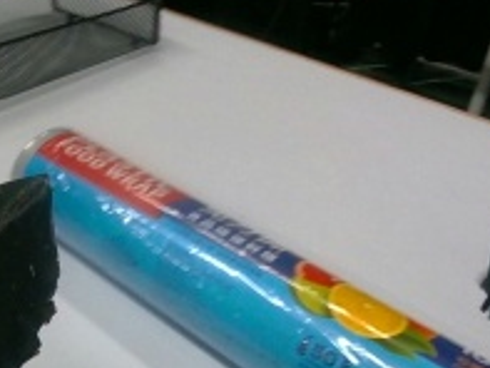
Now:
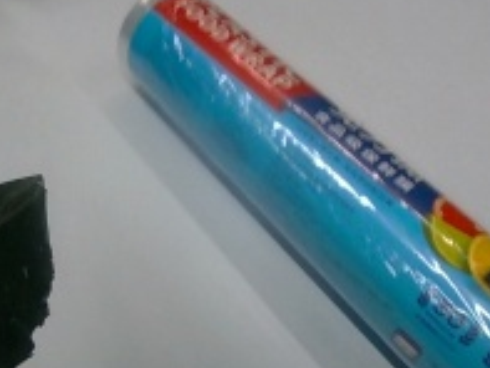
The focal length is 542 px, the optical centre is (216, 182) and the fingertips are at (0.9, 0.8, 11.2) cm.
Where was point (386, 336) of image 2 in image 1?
out of view
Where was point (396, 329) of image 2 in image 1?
out of view
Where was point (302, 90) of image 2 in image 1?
[174, 197]
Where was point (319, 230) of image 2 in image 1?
[208, 311]
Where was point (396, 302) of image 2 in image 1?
[281, 357]
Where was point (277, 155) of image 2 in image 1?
[160, 255]
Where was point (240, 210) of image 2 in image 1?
[144, 313]
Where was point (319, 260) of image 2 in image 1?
[215, 339]
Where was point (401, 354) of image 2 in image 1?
out of view
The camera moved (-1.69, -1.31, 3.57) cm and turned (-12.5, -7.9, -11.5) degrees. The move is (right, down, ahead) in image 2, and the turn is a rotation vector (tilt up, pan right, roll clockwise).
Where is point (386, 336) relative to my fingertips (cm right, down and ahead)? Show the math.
In image 1: out of view, so can't triangulate
Depth ≈ 20.6 cm
Right of the camera = (x - centre x) · depth / focal length = (386 - 216) · 20.6 / 542 = 6.5 cm
Down from the camera = (y - centre y) · depth / focal length = (336 - 182) · 20.6 / 542 = 5.9 cm
From the fingertips = (right, down, depth) - fingertips = (6.5, 5.9, 20.6) - (0.9, 0.8, 11.2) = (5.6, 5.1, 9.4) cm
Between the fingers? no
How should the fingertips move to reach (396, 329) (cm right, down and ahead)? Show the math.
In image 1: out of view, so can't triangulate
Depth ≈ 19.9 cm
Right of the camera = (x - centre x) · depth / focal length = (396 - 216) · 19.9 / 542 = 6.6 cm
Down from the camera = (y - centre y) · depth / focal length = (329 - 182) · 19.9 / 542 = 5.4 cm
From the fingertips = (right, down, depth) - fingertips = (6.6, 5.4, 19.9) - (0.9, 0.8, 11.2) = (5.7, 4.6, 8.7) cm
Between the fingers? no
